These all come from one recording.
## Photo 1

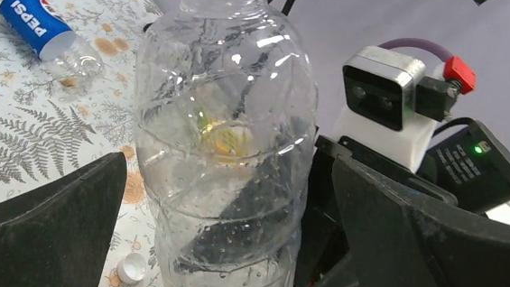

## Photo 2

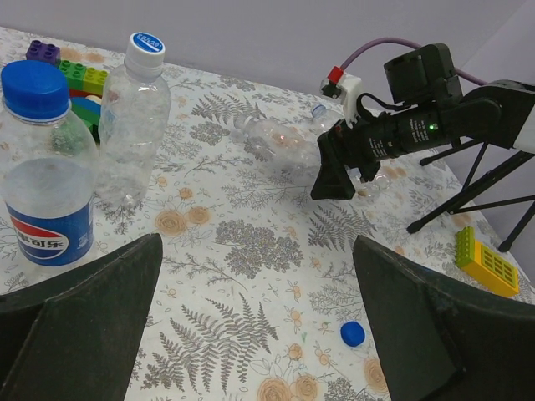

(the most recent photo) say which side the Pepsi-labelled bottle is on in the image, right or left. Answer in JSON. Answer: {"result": "left"}
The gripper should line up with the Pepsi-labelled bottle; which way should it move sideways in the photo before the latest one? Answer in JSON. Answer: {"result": "left"}
